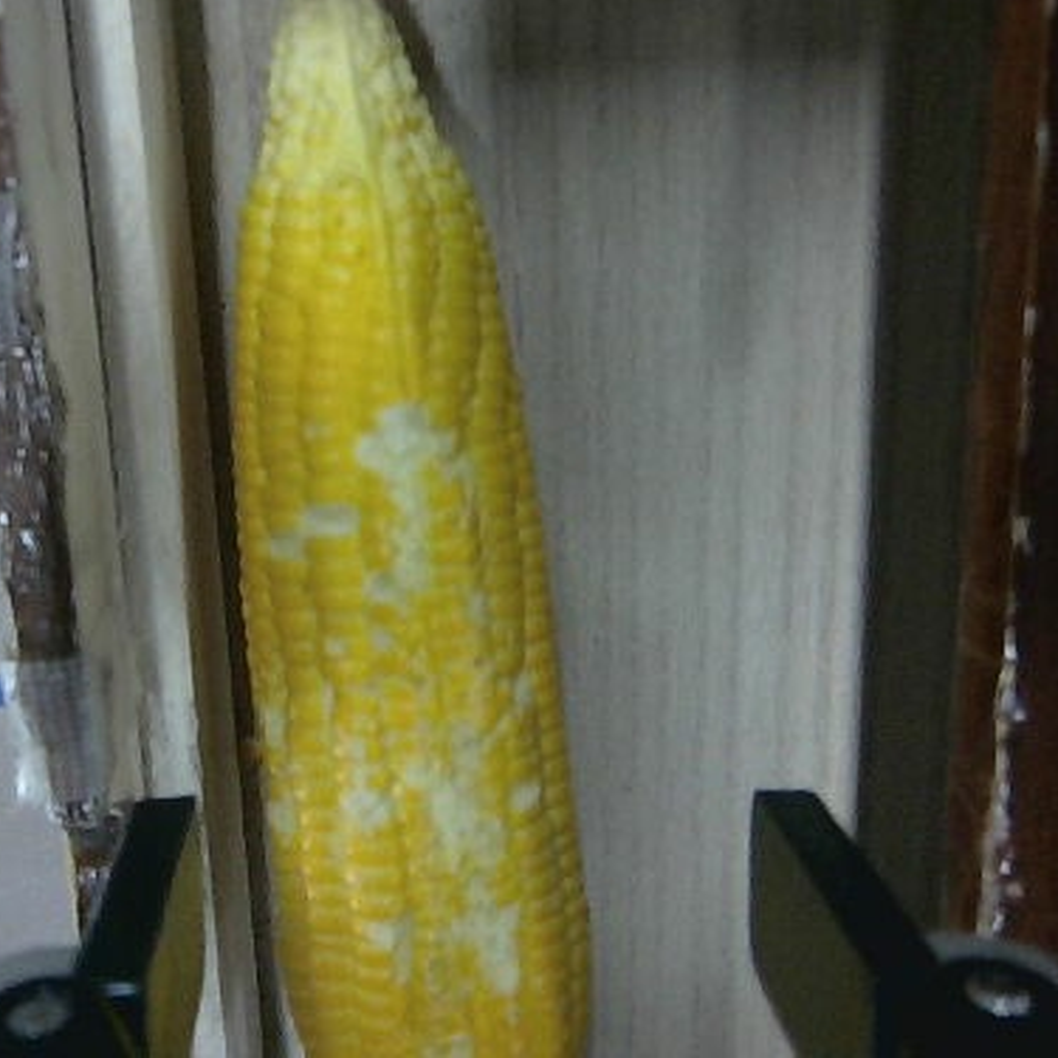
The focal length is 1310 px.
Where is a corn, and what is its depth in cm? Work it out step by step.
Pixel: (396, 585)
Edge pixels: (241, 529), (535, 499)
Apparent size = √((535 − 241)² + (529 − 499)²) = 296 px
True size ≈ 4.6 cm
Depth = focal length × true size / apparent size = 1310 × 4.6 / 296 = 20.4 cm
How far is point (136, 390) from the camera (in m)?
0.20
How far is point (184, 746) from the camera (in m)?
0.21
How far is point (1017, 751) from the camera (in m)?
0.15
